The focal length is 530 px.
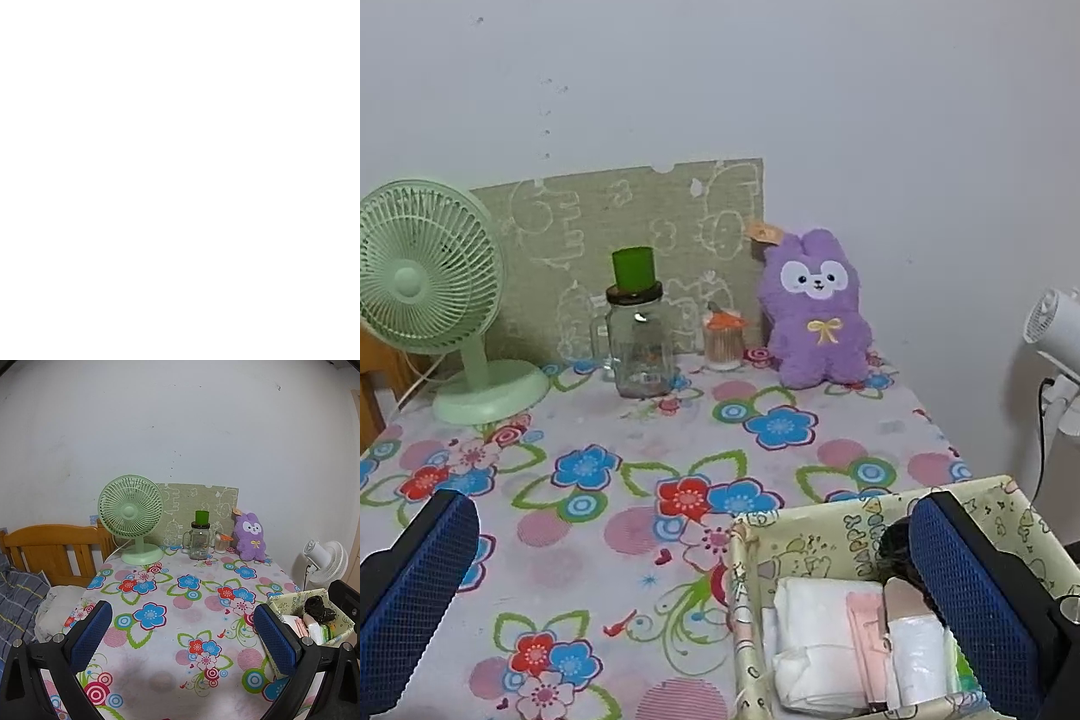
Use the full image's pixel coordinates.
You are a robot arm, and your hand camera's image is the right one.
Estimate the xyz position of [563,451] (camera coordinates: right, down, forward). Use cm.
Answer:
(-17.4, 10.3, 57.1)

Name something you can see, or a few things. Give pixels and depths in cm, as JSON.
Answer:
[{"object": "floral tablecloth", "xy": [612, 514], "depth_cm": 47.1}, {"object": "pink pack", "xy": [870, 644], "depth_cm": 25.7}]

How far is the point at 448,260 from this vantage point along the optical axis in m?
0.516

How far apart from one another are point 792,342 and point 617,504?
30.7cm

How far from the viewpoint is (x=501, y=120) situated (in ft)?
2.152

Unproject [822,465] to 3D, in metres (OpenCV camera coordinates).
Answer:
(0.104, 0.106, 0.522)

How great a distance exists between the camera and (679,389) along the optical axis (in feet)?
2.281

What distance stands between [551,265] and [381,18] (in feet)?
1.641

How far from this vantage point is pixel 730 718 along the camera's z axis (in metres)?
0.276

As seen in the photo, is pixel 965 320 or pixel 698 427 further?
pixel 965 320

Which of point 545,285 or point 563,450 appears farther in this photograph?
point 545,285

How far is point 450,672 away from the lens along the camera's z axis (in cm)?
29.7

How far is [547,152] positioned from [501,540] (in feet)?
1.717

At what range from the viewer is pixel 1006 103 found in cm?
68.0

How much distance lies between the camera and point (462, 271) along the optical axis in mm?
529

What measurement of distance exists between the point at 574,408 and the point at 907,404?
417 millimetres

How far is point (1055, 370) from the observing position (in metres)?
0.711

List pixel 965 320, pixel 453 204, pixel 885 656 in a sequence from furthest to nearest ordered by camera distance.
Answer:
pixel 965 320 > pixel 453 204 > pixel 885 656
